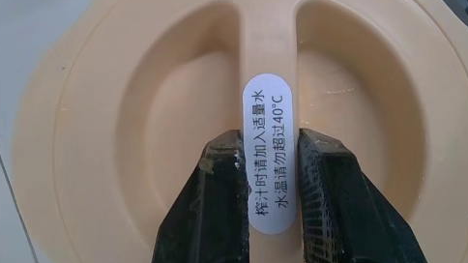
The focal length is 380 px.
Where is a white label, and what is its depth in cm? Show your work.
Location: (266, 99)
Edges: (266, 73), (272, 233)
Size in the image = √((272 − 266)² + (233 − 73)²) = 160 px
Physical size ≈ 4.1 cm
Distance from the camera = focal length × physical size ÷ size in the image = 380 × 4.1 ÷ 160 = 9.7 cm
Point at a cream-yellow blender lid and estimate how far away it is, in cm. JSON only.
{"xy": [231, 5], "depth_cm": 10.9}
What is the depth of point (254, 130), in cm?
9.8
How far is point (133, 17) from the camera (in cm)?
11.0
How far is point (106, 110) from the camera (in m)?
0.10
